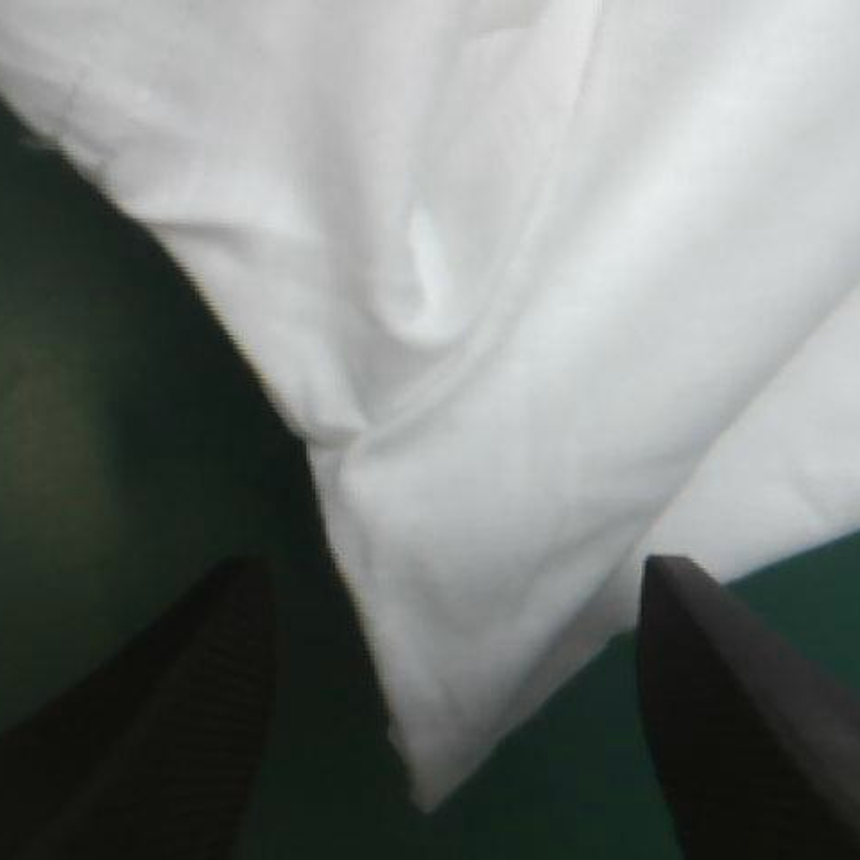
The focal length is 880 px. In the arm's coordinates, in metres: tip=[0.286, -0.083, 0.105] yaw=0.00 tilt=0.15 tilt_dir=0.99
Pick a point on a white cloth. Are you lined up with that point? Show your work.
White cloth: pixel (595, 285)
Where the gripper would land: (466, 618)
Offset right in the picture ≈ 0.016 m
Offset up in the picture ≈ 0.045 m
Picture right, in the arm's axes = (cos(yaw), sin(yaw)) = (cos(0.00), sin(0.00)) = (1.000, 0.000)
Picture up, in the arm's axes = (-sin(yaw), cos(yaw)) = (0.000, 1.000)
Move = offset right · picture right + offset up · picture up = 0.016 · (1.000, 0.000) + 0.045 · (0.000, 1.000) = (0.016, 0.045) m
Target = tip + move = (0.286, -0.083) + (0.016, 0.045) = (0.302, -0.038) m
Length of the move = √(0.016² + 0.045²) = 0.048 m
Lined up (within 0.02 m)? 0.048 ≥ 0.02, so no
